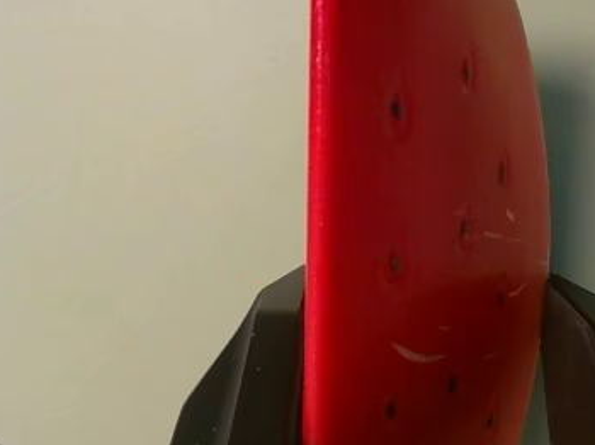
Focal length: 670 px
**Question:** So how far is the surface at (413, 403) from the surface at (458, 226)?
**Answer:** 1.0 in.

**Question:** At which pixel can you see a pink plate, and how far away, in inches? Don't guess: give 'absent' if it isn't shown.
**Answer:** absent

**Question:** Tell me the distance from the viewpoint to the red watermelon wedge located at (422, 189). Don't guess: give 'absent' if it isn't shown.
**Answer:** 3.3 in.

